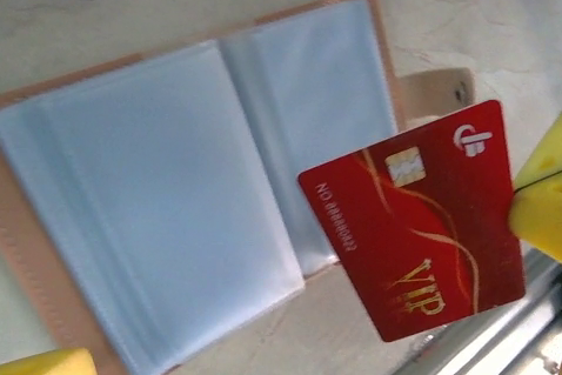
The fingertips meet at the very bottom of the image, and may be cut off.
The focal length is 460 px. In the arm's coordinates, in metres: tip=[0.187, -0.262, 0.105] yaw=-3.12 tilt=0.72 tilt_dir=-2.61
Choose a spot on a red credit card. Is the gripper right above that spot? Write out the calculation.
Red credit card: pixel (419, 227)
Going straight down, the gripper lands at: (188, 280)
Gap right in the image ≈ 0.048 m
Gap up in the image ≈ 0.020 m
Image right, in the arm's axes = (cos(yaw), sin(yaw)) = (cos(-3.12), sin(-3.12)) = (-1.000, -0.022)
Image up, in the arm's axes = (-sin(yaw), cos(yaw)) = (0.022, -1.000)
Move = gap right × image right + gap up × image up = 0.048 × (-1.000, -0.022) + 0.020 × (0.022, -1.000) = (-0.048, -0.021) m
Target = tip + move = (0.187, -0.262) + (-0.048, -0.021) = (0.139, -0.283) m
Length of the move = √((-0.048)² + (-0.021)²) = 0.052 m
Lined up (within 0.02 m)? 0.052 ≥ 0.02, so no
